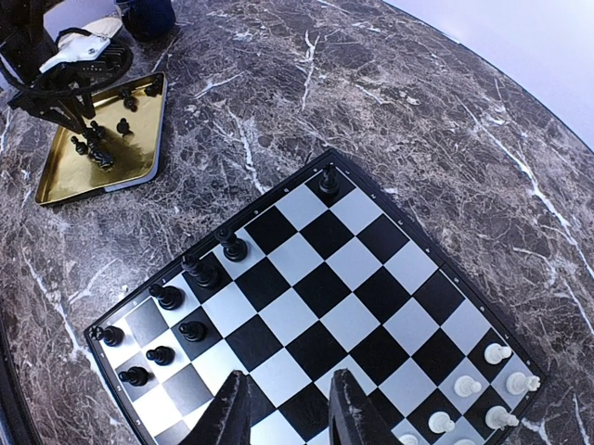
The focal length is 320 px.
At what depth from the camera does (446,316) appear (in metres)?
0.210

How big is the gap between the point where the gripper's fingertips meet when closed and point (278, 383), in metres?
0.123

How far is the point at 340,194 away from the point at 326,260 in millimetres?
59

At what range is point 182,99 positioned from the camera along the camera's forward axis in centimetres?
35.7

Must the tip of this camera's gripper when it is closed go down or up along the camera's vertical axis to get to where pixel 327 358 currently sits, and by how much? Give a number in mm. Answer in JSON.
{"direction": "down", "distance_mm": 42}

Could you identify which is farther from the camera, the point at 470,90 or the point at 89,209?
the point at 470,90

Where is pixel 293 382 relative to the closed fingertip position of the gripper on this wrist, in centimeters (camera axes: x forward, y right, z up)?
(10.8, 0.3, -5.8)

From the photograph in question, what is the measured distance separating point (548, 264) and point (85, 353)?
43.9cm

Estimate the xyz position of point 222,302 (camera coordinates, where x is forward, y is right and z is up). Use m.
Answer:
(0.230, -0.050, -0.060)

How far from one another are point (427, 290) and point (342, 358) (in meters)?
0.080

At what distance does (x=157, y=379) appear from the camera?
0.207m

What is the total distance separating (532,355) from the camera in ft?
0.610

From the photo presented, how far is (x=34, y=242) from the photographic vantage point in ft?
0.955

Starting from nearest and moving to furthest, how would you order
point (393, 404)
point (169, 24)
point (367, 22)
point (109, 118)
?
point (393, 404)
point (109, 118)
point (367, 22)
point (169, 24)

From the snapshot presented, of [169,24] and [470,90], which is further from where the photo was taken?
[169,24]

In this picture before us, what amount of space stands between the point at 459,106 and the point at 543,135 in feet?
0.387

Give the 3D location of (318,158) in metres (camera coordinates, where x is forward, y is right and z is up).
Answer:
(0.279, 0.027, 0.058)

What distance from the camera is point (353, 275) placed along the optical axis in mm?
231

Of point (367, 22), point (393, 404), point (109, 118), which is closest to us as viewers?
point (393, 404)

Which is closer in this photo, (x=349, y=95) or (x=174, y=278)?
(x=174, y=278)

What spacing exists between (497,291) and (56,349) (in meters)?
0.410

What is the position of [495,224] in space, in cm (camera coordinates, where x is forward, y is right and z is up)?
(25.3, 19.1, -0.2)

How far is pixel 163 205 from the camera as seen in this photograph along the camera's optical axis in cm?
29.3

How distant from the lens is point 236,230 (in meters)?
0.255

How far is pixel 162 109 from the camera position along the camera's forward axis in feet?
1.108

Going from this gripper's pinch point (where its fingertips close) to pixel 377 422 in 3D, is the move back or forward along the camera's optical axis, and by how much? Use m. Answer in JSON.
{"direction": "back", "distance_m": 0.031}

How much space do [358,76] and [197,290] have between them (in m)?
0.297
